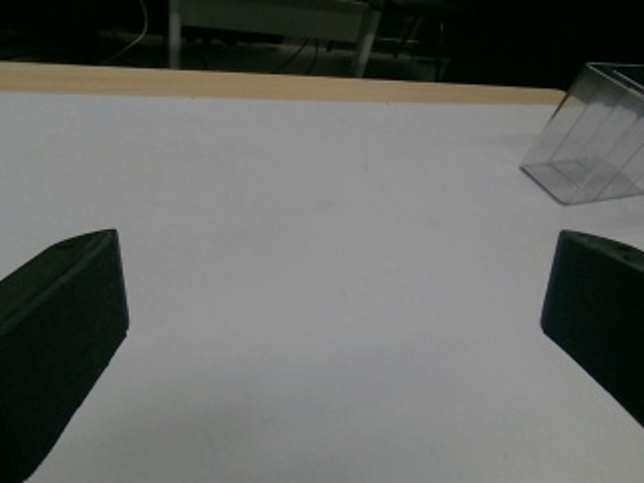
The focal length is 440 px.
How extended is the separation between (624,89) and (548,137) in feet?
0.208

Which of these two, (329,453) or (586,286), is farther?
(329,453)

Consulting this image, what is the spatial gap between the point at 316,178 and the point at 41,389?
0.936 feet

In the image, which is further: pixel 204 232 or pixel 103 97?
pixel 103 97

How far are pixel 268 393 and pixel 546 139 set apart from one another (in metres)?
0.336

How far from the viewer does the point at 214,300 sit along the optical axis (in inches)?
9.20

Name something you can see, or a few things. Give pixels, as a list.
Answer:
- clear compartment organizer (618, 129)

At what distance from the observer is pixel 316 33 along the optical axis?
1727mm

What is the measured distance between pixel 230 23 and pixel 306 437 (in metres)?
1.671

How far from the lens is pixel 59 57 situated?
150.2 cm

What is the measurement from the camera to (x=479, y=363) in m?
0.244

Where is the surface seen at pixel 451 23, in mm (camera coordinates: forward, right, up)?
(2159, 635, 1073)

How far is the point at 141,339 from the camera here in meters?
0.207

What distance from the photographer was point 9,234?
234 mm

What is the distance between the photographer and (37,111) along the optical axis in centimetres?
31.9

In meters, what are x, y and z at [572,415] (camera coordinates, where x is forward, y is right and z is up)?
(0.233, 0.132, -0.092)

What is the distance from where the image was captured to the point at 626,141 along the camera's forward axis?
1.185 feet

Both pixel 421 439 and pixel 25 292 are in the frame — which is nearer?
pixel 25 292
